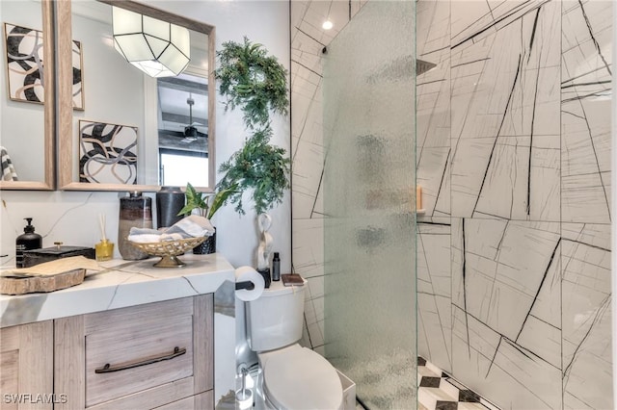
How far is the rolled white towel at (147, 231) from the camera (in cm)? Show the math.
Opposite edges: (129, 231), (162, 231)
Real span ≈ 11.8 cm
Apparent span = 162 - 129 = 33 px
Focal length ≈ 280 px
Distance from the camera = focal length × real span / apparent span = 280 × 11.8 / 33 = 100.1 cm
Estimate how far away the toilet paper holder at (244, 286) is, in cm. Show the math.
Opposite edges: (234, 285), (254, 285)
Real span ≈ 8.5 cm
Apparent span = 254 - 234 = 20 px
Distance from the camera = focal length × real span / apparent span = 280 × 8.5 / 20 = 119.0 cm
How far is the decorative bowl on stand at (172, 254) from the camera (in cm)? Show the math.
Opposite edges: (132, 243), (207, 237)
Real span ≈ 27.1 cm
Apparent span = √((207 - 132)² + (243 - 237)²) = 75 px
Distance from the camera = focal length × real span / apparent span = 280 × 27.1 / 75 = 101.2 cm
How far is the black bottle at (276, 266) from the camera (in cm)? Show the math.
Opposite edges: (276, 251), (276, 281)
Real span ≈ 16.8 cm
Apparent span = 281 - 251 = 30 px
Distance from the camera = focal length × real span / apparent span = 280 × 16.8 / 30 = 156.8 cm
